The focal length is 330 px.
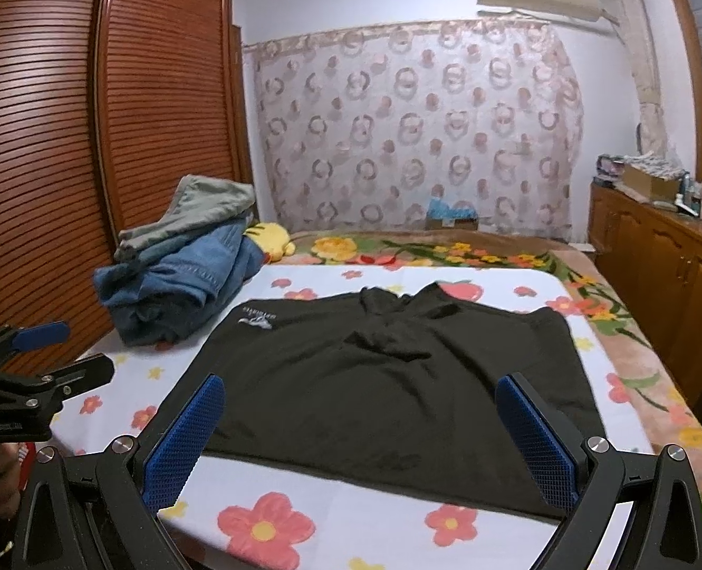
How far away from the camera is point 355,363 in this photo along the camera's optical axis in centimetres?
36.2

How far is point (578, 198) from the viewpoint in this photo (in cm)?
160.9

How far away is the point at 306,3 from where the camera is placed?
1653mm

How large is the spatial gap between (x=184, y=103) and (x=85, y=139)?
430 millimetres

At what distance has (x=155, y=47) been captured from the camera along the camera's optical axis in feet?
2.503

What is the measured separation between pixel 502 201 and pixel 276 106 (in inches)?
62.74

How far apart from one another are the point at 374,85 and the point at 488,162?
0.830m

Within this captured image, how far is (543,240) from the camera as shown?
1077 mm

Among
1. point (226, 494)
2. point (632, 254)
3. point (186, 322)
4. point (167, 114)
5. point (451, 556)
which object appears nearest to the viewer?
point (451, 556)

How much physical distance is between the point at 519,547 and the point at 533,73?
6.972 ft

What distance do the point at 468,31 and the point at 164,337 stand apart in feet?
6.903

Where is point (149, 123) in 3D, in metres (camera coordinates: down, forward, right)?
(-0.517, 0.839, -0.642)

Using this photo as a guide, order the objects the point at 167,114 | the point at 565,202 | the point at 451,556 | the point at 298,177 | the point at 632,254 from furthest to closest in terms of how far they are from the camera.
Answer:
1. the point at 298,177
2. the point at 565,202
3. the point at 632,254
4. the point at 167,114
5. the point at 451,556

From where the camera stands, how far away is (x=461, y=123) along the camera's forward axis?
1.729m

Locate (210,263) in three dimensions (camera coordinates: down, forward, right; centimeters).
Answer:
(-2.9, 42.7, -18.9)

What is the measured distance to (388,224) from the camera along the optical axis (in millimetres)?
1403

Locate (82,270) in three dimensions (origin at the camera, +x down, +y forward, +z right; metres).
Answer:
(-0.042, 0.700, -0.732)

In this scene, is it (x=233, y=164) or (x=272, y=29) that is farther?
(x=272, y=29)

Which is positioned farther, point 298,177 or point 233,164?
point 298,177

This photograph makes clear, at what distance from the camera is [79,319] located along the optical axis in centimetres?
69.3

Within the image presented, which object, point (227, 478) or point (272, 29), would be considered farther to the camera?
point (272, 29)

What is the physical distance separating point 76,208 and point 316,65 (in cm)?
175.5

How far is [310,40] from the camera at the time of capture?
1757 mm
